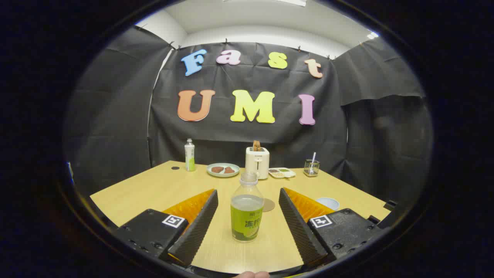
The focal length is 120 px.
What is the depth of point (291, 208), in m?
0.10
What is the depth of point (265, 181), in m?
0.61
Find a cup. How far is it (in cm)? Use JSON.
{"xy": [327, 202], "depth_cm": 25.2}
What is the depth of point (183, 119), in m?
0.85
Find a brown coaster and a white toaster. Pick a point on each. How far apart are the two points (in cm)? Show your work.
Brown coaster: pixel (269, 205), depth: about 37.9 cm
White toaster: pixel (257, 162), depth: about 61.9 cm
Gap in the image plane: about 14.0 cm
Depth gap = 61.9 - 37.9 = 24.0 cm
Straight-line distance = sqrt(gap in the image plane^2 + depth gap^2) = sqrt(14.0^2 + 24.0^2) = 27.8 cm
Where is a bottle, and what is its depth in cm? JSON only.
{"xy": [247, 210], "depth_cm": 17.0}
